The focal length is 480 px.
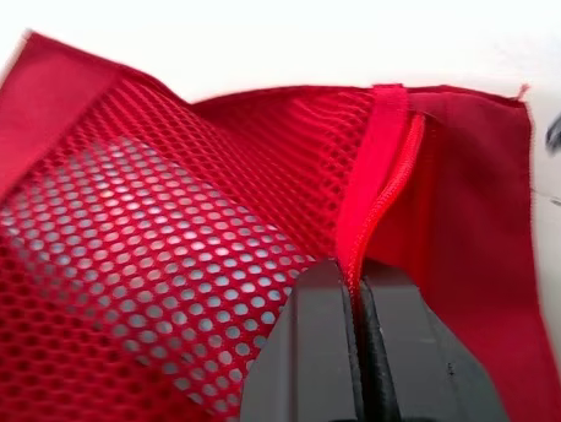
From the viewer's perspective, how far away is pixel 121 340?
0.099m

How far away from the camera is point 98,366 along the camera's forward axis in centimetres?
9.8

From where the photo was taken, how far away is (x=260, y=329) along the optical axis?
95 mm

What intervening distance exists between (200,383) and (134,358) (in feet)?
0.050

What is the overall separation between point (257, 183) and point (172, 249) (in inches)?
1.27

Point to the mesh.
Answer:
(141, 227)

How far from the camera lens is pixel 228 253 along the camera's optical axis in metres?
0.105

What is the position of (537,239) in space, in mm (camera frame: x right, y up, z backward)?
(80, -9, -145)

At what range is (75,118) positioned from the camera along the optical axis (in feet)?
0.480

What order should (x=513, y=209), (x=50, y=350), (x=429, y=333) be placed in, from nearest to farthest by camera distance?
(x=429, y=333) → (x=50, y=350) → (x=513, y=209)

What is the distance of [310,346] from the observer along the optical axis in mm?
64

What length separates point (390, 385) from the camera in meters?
0.060

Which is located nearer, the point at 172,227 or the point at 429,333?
the point at 429,333

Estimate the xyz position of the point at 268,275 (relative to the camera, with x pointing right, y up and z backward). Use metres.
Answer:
(-0.002, -0.014, -0.102)

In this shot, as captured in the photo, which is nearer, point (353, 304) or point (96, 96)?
point (353, 304)

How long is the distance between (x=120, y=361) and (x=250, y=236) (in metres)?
0.038

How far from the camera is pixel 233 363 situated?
0.301ft

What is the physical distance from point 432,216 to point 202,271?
6.4 centimetres
